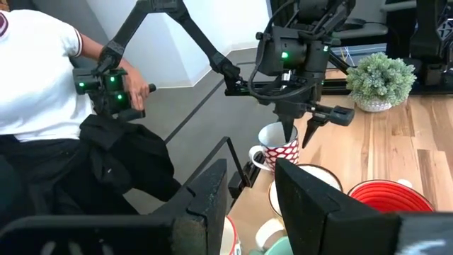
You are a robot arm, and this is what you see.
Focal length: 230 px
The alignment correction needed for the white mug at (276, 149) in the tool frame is 7.9 cm to the right and 14.5 cm down.
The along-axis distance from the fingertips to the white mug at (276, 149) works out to 31.9 cm.
